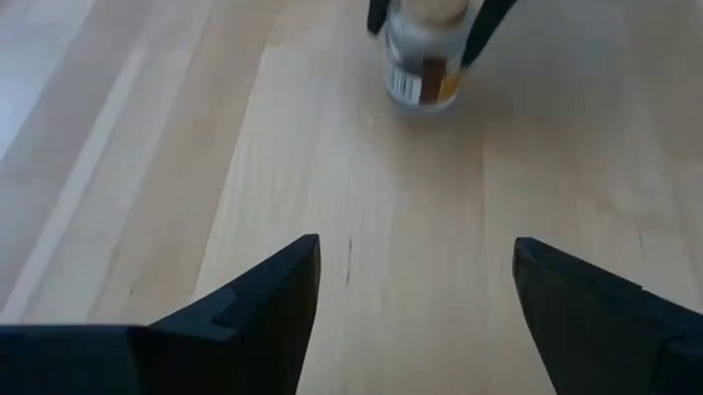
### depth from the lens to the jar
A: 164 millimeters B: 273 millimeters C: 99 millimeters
A

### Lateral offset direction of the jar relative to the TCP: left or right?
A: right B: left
A

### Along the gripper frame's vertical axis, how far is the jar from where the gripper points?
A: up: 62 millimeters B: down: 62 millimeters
A

